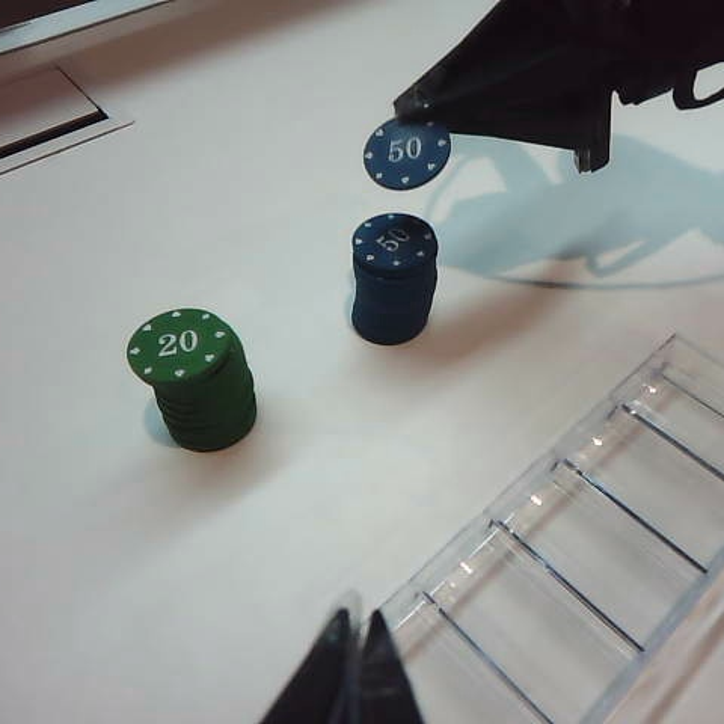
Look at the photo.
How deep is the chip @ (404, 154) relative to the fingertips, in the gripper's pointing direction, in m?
0.231

